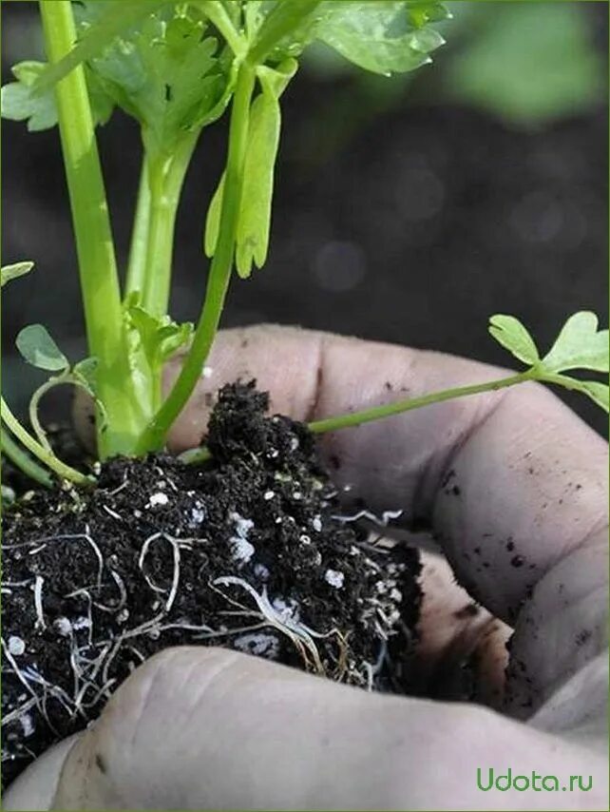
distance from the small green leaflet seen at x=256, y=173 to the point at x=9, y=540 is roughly 2.3 inches
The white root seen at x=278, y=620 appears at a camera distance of 9.7 inches.
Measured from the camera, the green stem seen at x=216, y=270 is 9.4 inches away.
